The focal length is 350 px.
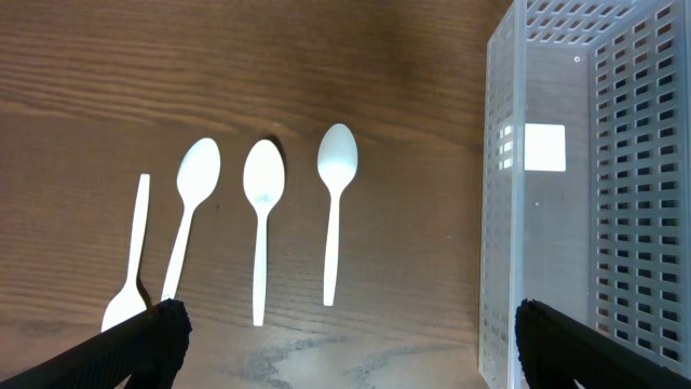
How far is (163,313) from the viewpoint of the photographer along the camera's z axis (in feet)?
0.277

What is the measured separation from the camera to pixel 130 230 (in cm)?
32.3

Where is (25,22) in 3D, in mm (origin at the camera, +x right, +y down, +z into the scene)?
(-312, -167, 337)

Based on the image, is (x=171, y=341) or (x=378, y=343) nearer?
(x=171, y=341)

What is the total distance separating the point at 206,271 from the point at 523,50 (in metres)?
0.320

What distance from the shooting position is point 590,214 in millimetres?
330

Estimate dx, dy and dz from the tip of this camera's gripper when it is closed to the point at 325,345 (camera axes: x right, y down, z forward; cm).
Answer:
(-2.0, 10.3, 22.3)

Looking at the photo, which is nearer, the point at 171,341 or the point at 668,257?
the point at 171,341

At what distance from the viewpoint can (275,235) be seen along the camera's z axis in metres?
0.325

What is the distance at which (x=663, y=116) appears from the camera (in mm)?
266

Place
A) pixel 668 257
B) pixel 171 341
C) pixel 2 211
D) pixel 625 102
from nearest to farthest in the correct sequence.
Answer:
pixel 171 341 < pixel 668 257 < pixel 625 102 < pixel 2 211

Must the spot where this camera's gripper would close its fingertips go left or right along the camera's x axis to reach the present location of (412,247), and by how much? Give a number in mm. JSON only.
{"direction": "right", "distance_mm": 61}

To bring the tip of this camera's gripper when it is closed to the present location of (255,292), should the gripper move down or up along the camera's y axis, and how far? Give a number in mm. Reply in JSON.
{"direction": "down", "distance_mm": 55}

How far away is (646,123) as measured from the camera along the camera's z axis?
28.1 centimetres

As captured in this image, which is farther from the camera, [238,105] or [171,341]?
[238,105]

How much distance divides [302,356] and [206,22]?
13.02 inches

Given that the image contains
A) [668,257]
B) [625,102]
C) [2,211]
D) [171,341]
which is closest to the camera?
[171,341]

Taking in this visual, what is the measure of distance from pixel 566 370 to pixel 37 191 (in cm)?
42.1

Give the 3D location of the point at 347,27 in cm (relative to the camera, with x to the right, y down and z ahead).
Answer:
(-0.1, -16.5, 34.3)

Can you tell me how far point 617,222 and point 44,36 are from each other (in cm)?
55.7

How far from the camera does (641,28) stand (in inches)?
11.30

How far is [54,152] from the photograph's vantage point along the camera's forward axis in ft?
1.073

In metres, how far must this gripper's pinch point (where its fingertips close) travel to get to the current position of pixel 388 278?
0.236

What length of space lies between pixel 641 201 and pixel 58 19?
1.801 feet

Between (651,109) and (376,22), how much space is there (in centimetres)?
24.6

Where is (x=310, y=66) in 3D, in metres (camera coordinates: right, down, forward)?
(-0.037, -0.125, 0.339)

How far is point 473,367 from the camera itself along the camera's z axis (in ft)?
1.047
